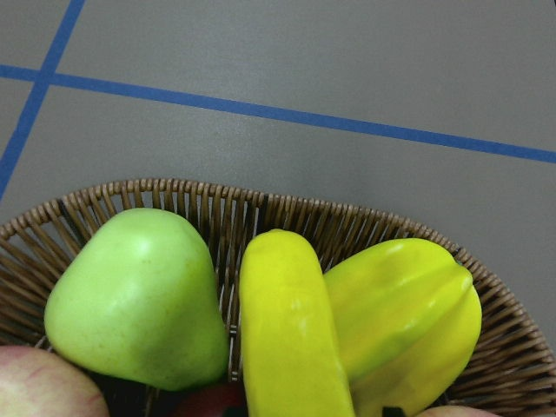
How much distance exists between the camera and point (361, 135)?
0.939 ft

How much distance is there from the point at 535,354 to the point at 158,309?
0.18 meters

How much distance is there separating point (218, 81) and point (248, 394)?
0.22 metres

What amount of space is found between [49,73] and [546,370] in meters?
0.34

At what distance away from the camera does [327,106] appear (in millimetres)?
291

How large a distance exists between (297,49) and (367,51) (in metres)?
0.06

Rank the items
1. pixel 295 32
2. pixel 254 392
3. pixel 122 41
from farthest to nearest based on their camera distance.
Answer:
pixel 295 32, pixel 122 41, pixel 254 392

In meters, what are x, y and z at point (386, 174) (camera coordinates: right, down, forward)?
(0.074, -0.023, 0.277)

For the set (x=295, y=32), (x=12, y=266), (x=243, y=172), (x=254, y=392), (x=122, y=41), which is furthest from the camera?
(x=295, y=32)

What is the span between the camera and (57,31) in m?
0.29

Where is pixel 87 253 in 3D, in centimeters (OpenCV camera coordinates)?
(-7.9, 1.9, 16.7)

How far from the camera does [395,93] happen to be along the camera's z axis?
304 millimetres

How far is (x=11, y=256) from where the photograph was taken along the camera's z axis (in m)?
0.20

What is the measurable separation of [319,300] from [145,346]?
7.4cm

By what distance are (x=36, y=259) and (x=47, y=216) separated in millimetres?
25

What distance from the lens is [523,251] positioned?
0.879 ft

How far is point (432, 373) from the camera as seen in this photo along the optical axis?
6.78 inches

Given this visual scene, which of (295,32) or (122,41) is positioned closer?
(122,41)

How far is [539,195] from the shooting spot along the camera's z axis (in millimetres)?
286

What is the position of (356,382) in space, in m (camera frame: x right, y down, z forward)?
(0.030, 0.068, 0.156)

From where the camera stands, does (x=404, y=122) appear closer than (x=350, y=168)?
No

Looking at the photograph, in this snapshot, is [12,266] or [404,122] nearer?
[12,266]

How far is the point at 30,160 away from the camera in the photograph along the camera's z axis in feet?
0.81
